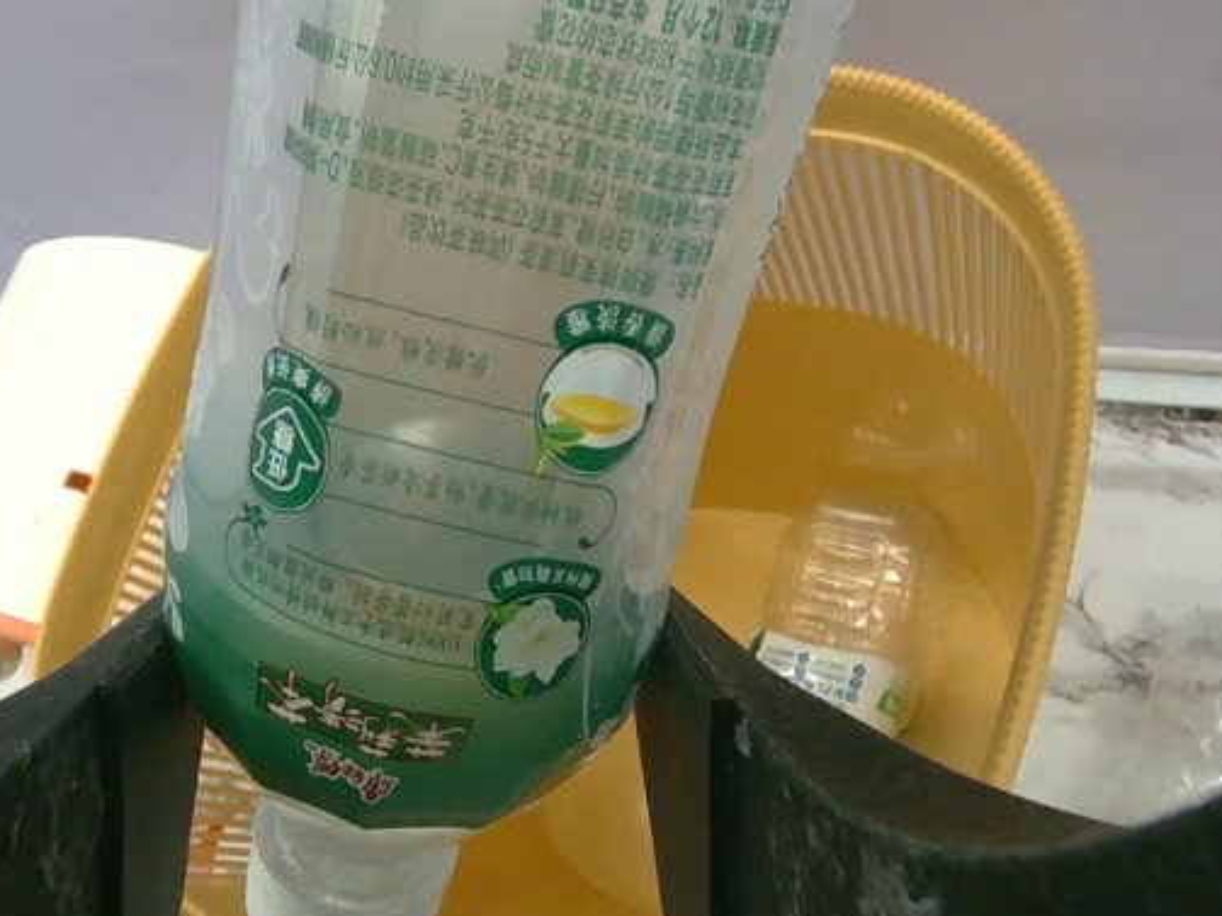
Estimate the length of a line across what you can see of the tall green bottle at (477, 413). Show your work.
Actual size ≈ 5.3 cm
Opposite edges: (195, 374), (702, 445)
Size in pixels = √((702 - 195)² + (445 - 374)²) = 512 px
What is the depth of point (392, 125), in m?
0.092
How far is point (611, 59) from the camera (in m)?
0.088
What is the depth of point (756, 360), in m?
0.380
